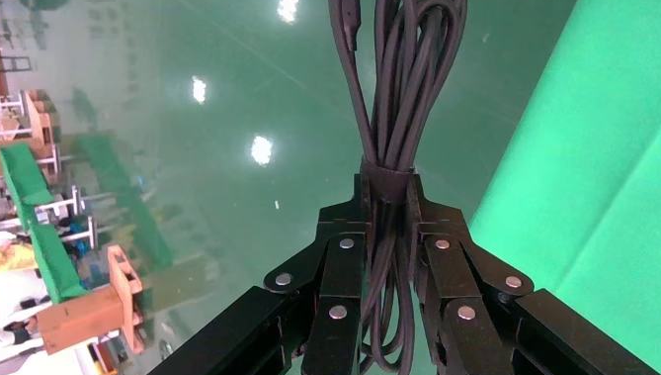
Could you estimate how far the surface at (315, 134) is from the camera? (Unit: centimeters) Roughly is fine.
about 70 cm

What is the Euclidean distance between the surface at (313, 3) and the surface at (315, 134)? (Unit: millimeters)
about 195 mm

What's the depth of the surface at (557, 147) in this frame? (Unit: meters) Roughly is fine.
about 0.42 m

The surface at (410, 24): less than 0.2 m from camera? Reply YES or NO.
YES

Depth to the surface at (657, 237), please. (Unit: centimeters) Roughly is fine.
about 37 cm

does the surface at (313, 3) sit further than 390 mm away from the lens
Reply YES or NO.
YES

